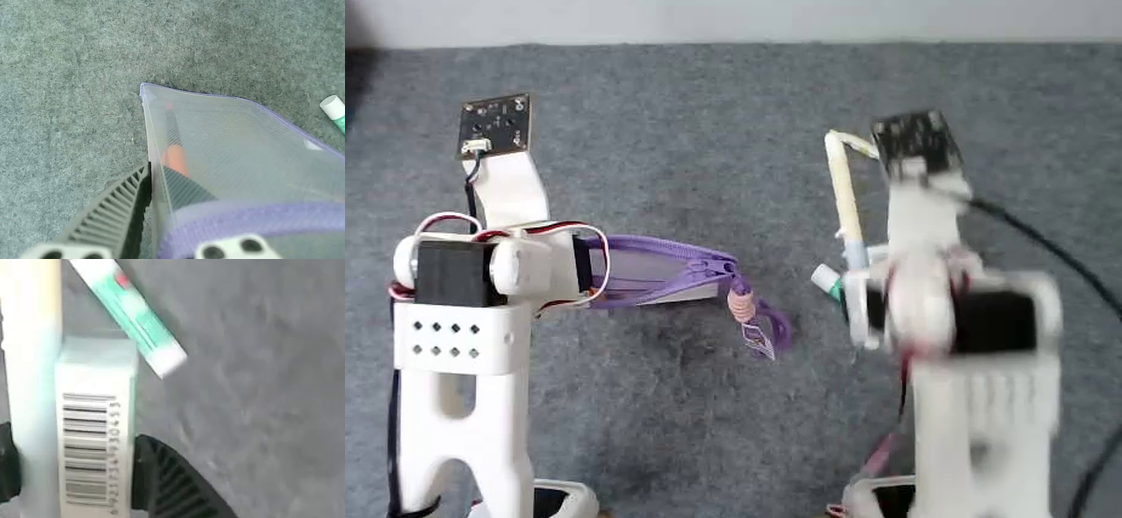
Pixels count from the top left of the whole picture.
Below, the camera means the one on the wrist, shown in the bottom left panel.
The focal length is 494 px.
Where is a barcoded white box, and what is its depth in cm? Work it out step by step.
Location: (97, 453)
Edges: (58, 463), (131, 466)
Size in the image = √((131 − 58)² + (466 − 463)²) = 73 px
Actual size ≈ 1.8 cm
Depth = focal length × actual size ÷ size in the image = 494 × 1.8 ÷ 73 = 12.2 cm
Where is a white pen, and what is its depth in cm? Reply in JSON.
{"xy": [23, 323], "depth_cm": 10.9}
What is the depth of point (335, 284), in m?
0.290
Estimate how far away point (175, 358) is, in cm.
28.0
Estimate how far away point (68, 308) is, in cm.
28.0
